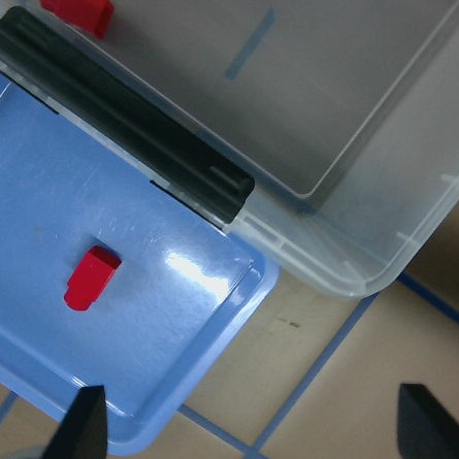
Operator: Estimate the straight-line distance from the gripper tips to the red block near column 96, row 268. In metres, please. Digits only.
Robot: 0.307
